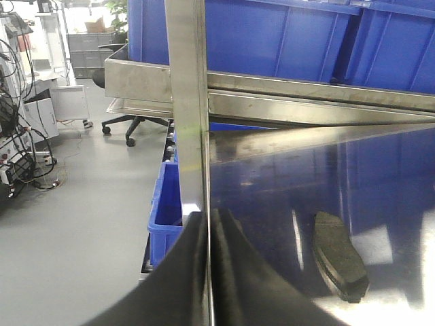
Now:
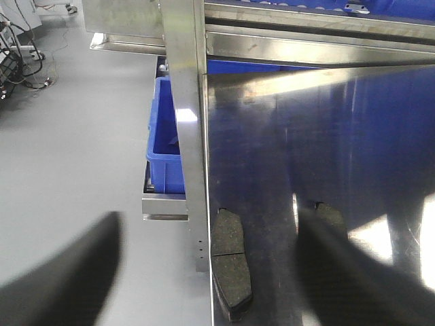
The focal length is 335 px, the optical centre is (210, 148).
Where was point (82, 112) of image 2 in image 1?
[86, 209]
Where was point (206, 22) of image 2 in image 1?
[209, 87]
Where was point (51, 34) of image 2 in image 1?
[66, 144]
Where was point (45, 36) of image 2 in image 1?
[60, 145]
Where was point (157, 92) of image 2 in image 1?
[162, 173]
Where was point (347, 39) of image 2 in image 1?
[332, 103]
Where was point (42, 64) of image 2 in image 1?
[53, 167]
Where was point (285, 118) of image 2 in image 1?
[281, 158]
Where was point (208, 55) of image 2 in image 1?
[210, 114]
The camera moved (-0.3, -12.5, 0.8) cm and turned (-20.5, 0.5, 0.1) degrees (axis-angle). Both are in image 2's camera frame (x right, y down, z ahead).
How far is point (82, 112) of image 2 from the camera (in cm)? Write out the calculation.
Match in image 1: (86, 209)
Lens distortion: small
With the camera's turn undone = (86, 209) rotated by (20.5, -0.5, -0.1) degrees = (83, 88)
Shift in y = 88 - 112 = -24 px
Pixels from centre = 88 - 148 = -60 px
Depth = (focal length * move down - pixels from centre * move ahead) / shift = (335 * (-12.5) - (-60) * 0.8) / (-24) = (-4187.5 - (-48)) / (-24) = -4139.5 / (-24) = 172.5 cm
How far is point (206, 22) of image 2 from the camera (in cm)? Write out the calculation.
Match in image 1: (209, 87)
Lens distortion: small
With the camera's turn undone = (209, 87) rotated by (20.5, -0.5, -0.1) degrees = (205, -52)
Shift in y = -52 - 22 = -74 px
Pixels from centre = -52 - 148 = -200 px
Depth = (focal length * move down - pixels from centre * move ahead) / shift = (335 * (-12.5) - (-200) * 0.8) / (-74) = (-4187.5 - (-160)) / (-74) = -4027.5 / (-74) = 54.4 cm
